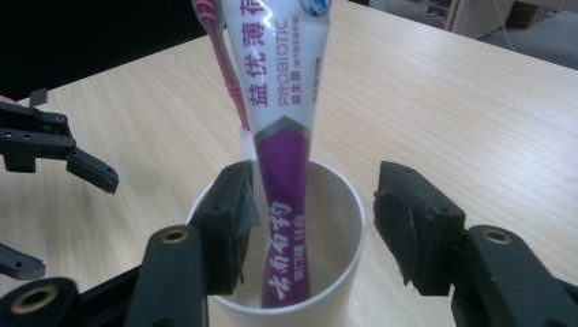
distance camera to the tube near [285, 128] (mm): 111
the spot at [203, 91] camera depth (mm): 385
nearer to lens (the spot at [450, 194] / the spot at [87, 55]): spot at [450, 194]
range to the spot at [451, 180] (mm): 252
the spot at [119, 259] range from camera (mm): 228
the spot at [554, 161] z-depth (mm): 256
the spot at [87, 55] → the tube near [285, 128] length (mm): 579
